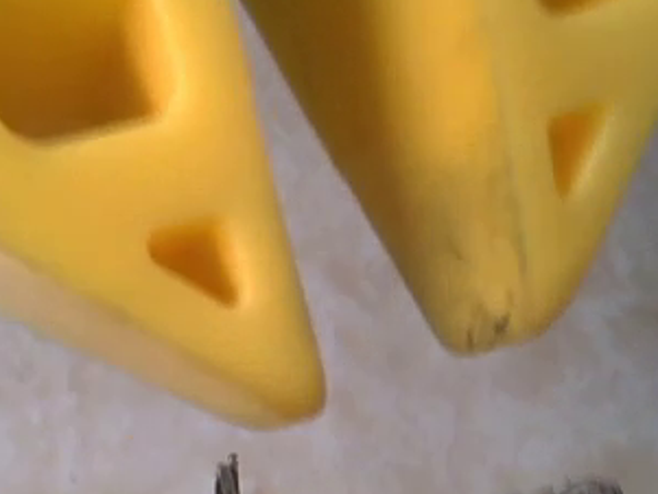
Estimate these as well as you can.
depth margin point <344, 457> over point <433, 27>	42.3 centimeters.
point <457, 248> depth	7.1 centimeters.
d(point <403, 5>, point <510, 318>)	2.6 centimeters.
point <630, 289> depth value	58.5 centimeters.
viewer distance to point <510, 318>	6.7 centimeters.
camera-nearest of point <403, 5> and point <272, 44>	Point <403, 5>.
